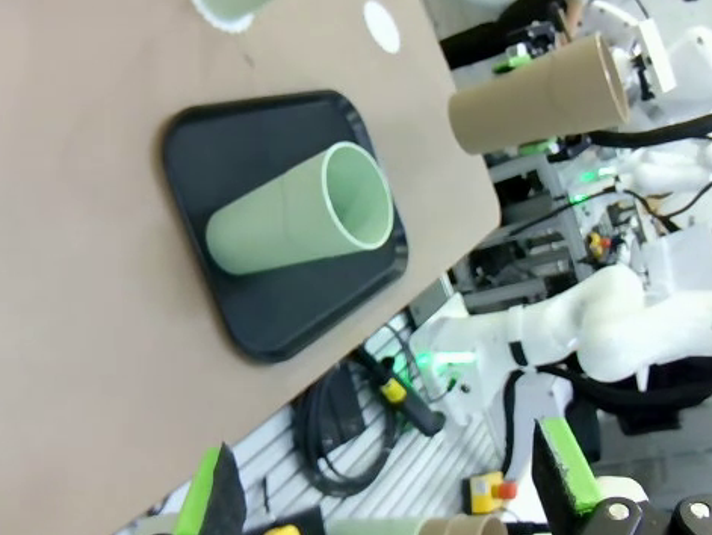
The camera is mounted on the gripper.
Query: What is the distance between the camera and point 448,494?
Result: 986 mm
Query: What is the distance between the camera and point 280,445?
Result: 711 mm
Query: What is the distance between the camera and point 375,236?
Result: 443 mm
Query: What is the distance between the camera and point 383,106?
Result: 808 mm
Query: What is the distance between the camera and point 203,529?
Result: 100 mm
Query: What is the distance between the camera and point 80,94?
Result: 418 mm
